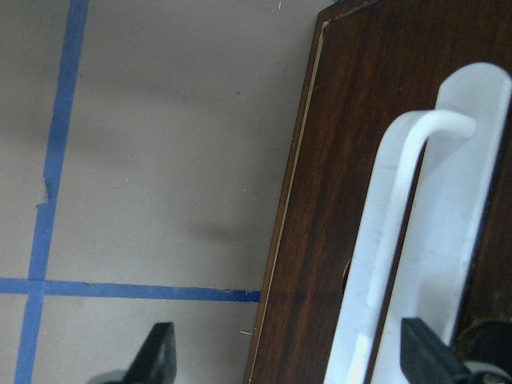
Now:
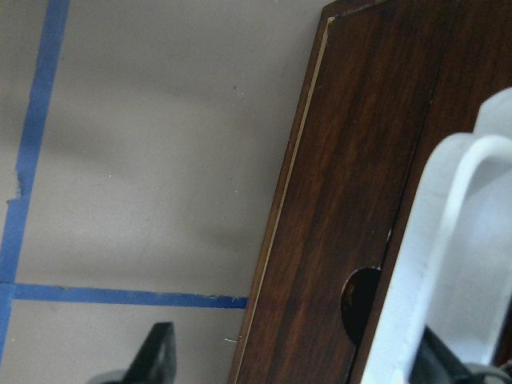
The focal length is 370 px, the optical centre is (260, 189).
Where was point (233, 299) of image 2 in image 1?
[246, 293]
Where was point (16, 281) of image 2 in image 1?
[46, 278]
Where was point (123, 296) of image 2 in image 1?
[143, 291]
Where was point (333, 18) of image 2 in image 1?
[327, 23]
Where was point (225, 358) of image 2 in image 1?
[241, 350]
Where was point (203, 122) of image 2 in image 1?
[210, 126]
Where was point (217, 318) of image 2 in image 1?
[232, 311]
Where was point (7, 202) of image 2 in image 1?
[36, 206]
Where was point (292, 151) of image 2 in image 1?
[295, 150]
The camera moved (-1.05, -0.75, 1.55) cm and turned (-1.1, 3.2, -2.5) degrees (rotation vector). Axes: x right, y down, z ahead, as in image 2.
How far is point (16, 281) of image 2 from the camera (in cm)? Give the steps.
Same point in image 1: (46, 278)
Lens distortion: small
With the camera's turn undone = (46, 278) rotated by (1.1, -3.2, 2.5) degrees = (15, 263)
Shift in y = 263 - 281 = -18 px
Pixels from centre = 263 - 189 = 74 px
Depth = (focal length * move down - pixels from centre * move ahead) / shift = (370 * (-0.75) - 74 * 1.55) / (-18) = (-277.5 - 114.7) / (-18) = -392.2 / (-18) = 21.8 cm
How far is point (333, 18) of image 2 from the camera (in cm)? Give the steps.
Same point in image 1: (327, 23)
Lens distortion: small
With the camera's turn undone = (327, 23) rotated by (1.1, -3.2, 2.5) degrees = (314, 19)
Shift in x = 314 - 333 = -19 px
Pixels from centre = 314 - 260 = 54 px
Depth = (focal length * move right - pixels from centre * move ahead) / shift = (370 * (-1.05) - 54 * 1.55) / (-19) = (-388.5 - 83.7) / (-19) = -472.2 / (-19) = 24.9 cm
